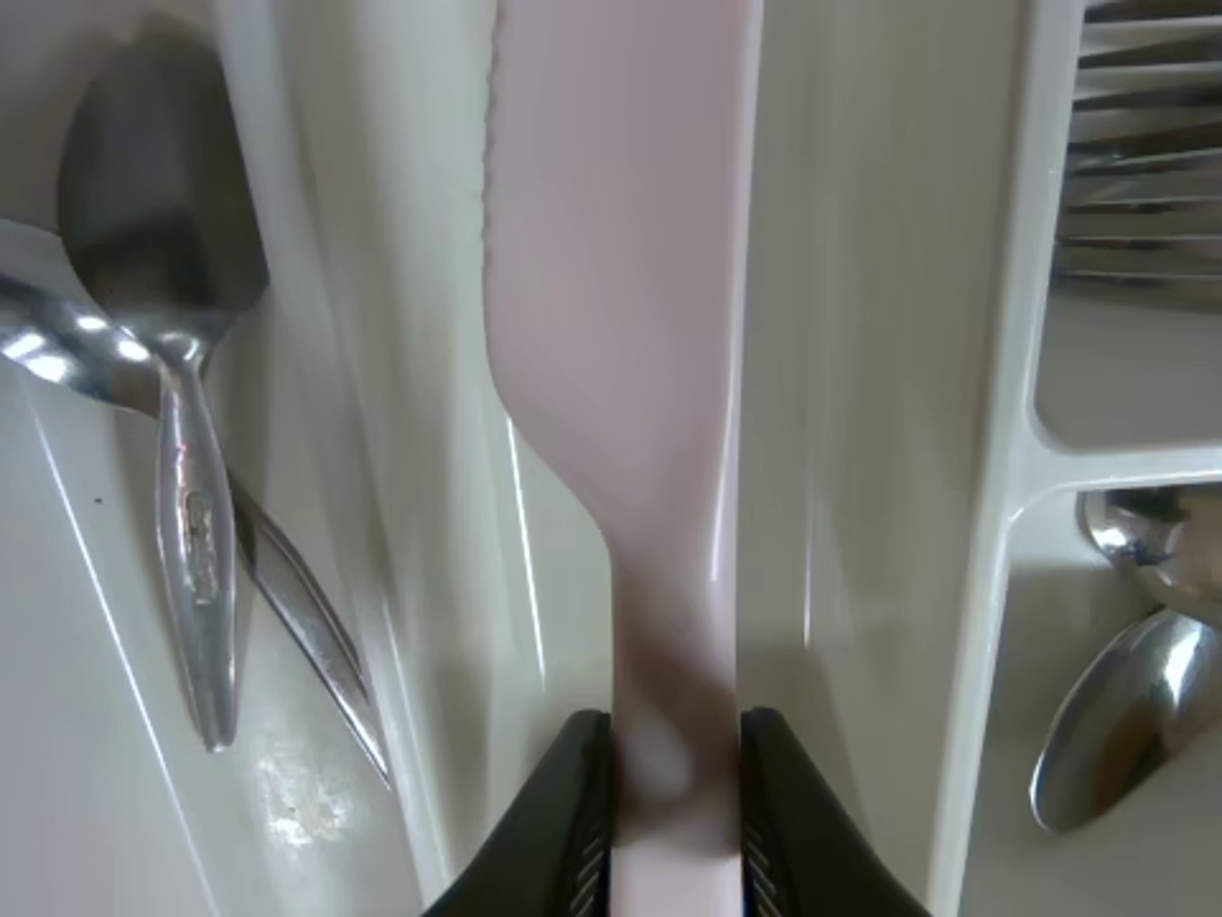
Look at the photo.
farther target (the spoon @ (159, 227), the metal handle @ (192, 482)) - the metal handle
